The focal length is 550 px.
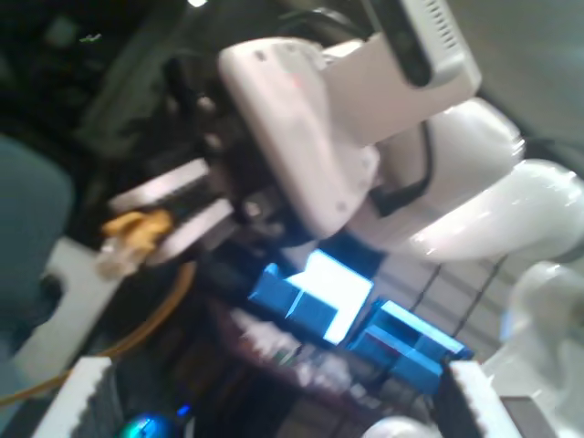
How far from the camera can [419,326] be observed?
2518 millimetres

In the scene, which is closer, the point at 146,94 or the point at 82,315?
the point at 82,315

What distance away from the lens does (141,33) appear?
3.122 metres

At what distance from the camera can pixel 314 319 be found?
7.885 feet

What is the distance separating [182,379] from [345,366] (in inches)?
27.82

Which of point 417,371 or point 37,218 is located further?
point 417,371

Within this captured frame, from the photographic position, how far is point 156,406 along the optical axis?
182.1 cm

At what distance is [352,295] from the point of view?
245.1cm

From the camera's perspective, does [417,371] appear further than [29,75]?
No

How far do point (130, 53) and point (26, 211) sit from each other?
189.9 centimetres

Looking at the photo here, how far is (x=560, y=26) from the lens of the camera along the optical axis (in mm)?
2311

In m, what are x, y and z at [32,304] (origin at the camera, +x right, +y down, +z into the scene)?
(-0.853, 0.265, 1.837)

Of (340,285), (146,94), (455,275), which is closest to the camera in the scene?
(340,285)

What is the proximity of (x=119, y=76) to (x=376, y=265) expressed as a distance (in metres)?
1.780

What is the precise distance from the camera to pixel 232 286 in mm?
2479

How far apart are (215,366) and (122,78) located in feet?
5.951

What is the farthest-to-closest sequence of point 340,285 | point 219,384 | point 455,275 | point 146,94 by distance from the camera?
point 146,94 → point 455,275 → point 340,285 → point 219,384

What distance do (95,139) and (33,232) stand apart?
1.770 m

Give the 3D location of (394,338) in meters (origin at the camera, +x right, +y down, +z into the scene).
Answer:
(0.450, 0.509, 2.473)

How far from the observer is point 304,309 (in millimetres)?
2383

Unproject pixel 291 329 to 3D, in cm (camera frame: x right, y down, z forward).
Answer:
(-0.7, 45.7, 238.4)

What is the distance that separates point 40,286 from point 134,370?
439 millimetres

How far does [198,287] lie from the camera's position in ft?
8.491
